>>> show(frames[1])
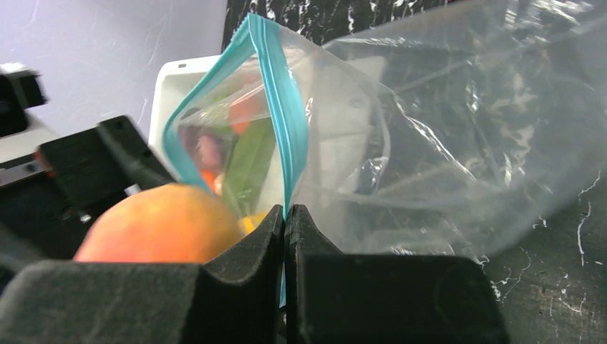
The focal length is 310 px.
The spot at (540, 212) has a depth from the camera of 282 mm.
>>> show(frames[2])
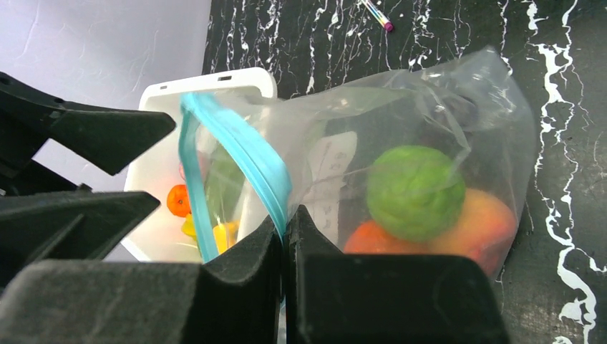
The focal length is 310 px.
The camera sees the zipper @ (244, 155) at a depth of 111 mm.
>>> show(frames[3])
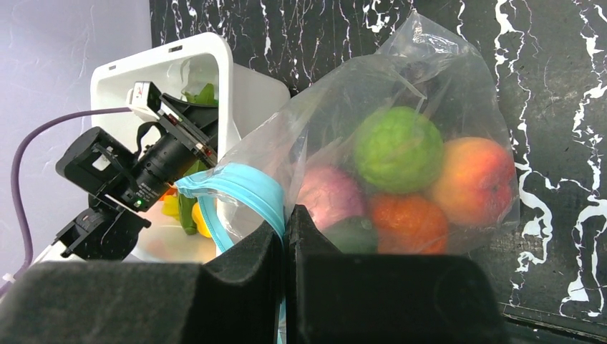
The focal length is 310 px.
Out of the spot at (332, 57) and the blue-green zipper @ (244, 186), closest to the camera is the blue-green zipper @ (244, 186).
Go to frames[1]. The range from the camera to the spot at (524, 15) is 303 mm.
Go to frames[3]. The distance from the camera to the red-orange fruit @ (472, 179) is 250 mm.
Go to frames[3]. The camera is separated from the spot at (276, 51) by 480 mm.
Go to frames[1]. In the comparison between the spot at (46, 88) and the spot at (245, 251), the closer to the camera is the spot at (245, 251).
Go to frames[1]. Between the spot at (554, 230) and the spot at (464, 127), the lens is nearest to the spot at (554, 230).
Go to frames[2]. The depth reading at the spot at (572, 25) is 289 mm.
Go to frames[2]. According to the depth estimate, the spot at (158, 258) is 544 mm from the camera.
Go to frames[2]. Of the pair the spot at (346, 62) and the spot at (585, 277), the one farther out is the spot at (346, 62).
